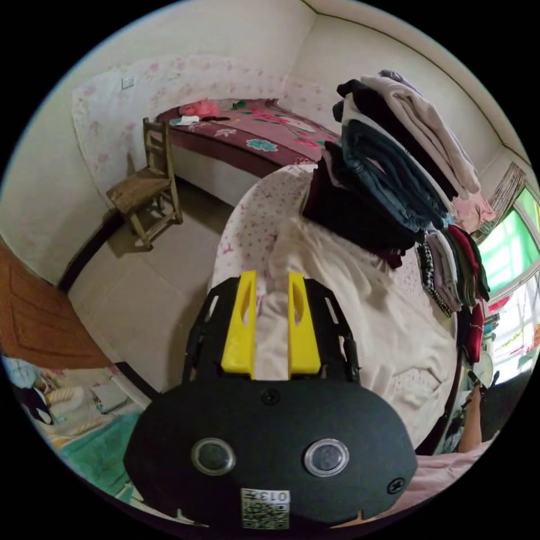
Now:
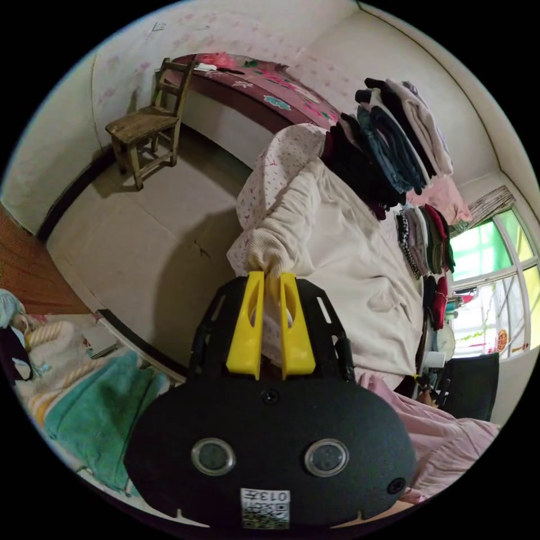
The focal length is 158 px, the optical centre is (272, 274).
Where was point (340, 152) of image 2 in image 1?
[324, 199]
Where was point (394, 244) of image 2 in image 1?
[417, 291]
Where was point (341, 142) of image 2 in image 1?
[326, 184]
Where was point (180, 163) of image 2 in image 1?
[187, 220]
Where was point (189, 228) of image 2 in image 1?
[197, 287]
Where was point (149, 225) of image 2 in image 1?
[160, 285]
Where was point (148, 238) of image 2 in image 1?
[160, 298]
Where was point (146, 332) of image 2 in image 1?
[160, 385]
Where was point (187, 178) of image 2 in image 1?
[194, 235]
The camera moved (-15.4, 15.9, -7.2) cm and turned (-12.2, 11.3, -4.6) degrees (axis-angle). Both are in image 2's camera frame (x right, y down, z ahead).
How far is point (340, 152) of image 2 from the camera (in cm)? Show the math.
Match in image 1: (324, 199)
Lens distortion: too large to triangulate
Depth ≈ 43.4 cm
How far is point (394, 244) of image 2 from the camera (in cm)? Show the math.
Match in image 1: (417, 291)
Lens distortion: too large to triangulate
Depth ≈ 70.3 cm
